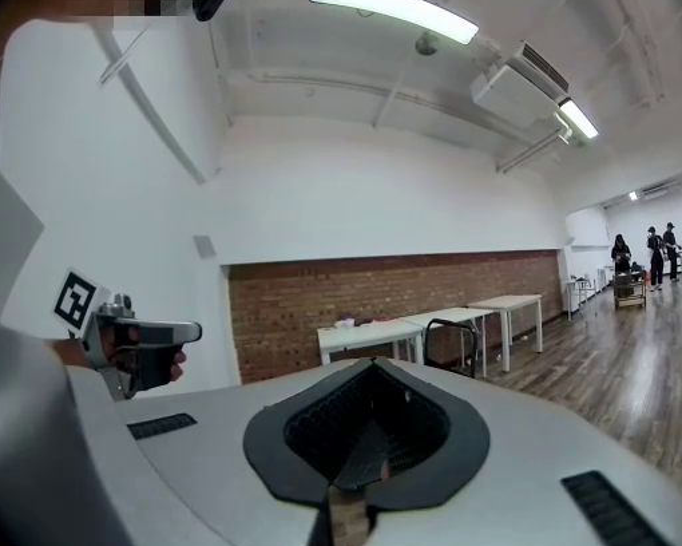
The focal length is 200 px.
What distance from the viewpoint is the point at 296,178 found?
6.234 feet

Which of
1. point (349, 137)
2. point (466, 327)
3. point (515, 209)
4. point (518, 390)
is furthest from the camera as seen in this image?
point (515, 209)

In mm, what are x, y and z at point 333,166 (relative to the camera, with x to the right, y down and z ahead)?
(-100, -1114, 1976)

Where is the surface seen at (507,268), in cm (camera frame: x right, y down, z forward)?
(248.4, -4.4, 243.1)

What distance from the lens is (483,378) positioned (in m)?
1.685

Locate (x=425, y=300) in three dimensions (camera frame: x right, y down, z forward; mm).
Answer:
(959, 322, 2161)

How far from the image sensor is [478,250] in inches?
86.40

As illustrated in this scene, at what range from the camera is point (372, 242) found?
6.491ft

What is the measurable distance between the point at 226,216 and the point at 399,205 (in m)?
1.745

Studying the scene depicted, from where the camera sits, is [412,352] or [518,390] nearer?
[518,390]

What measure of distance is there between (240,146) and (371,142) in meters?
1.453

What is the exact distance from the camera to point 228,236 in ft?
5.770

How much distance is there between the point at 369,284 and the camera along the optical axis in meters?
2.079

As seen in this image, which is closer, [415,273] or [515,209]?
[415,273]

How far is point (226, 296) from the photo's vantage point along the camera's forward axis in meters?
1.836

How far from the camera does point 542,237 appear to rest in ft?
8.160

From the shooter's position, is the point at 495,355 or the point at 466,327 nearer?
the point at 466,327

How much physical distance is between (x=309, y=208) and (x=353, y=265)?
2.374 feet

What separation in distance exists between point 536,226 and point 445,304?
8.039 ft

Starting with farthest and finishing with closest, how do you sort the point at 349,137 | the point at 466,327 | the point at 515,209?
the point at 515,209 → the point at 349,137 → the point at 466,327

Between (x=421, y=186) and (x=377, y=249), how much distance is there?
0.994m

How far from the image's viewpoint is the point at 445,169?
7.348 ft

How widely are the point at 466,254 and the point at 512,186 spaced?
1716 mm
